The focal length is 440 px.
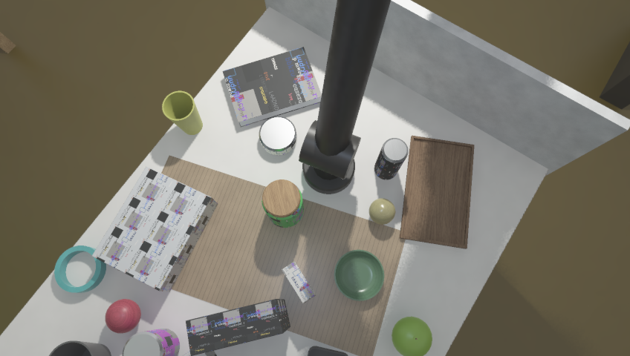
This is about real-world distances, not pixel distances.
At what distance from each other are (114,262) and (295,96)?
525mm

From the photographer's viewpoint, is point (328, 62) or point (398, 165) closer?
point (328, 62)

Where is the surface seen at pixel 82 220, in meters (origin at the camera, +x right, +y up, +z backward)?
(-0.949, -0.175, -1.795)

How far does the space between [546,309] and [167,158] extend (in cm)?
150.5

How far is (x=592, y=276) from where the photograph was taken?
5.636 ft

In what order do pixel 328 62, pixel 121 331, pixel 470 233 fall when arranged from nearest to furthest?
pixel 328 62 → pixel 121 331 → pixel 470 233

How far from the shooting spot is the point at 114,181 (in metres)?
1.840

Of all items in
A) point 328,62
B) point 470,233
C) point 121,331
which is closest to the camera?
point 328,62

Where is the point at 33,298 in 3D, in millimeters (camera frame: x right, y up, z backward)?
(-597, -256, -930)

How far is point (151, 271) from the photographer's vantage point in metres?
0.878

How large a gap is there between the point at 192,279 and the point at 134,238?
149mm

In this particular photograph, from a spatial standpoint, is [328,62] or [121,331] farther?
[121,331]

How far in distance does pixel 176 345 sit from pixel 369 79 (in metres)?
0.729

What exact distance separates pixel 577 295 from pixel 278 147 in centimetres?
141.1

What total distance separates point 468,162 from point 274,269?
1.631ft

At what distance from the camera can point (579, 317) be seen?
1.676 meters

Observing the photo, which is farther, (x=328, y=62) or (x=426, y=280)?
(x=426, y=280)

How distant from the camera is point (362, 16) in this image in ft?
1.810

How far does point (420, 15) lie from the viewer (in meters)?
0.820

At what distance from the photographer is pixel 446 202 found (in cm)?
97.5

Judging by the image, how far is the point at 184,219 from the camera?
0.906 m

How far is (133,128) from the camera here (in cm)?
190.4

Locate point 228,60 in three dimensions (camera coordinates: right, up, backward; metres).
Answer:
(-0.213, 0.290, -1.081)
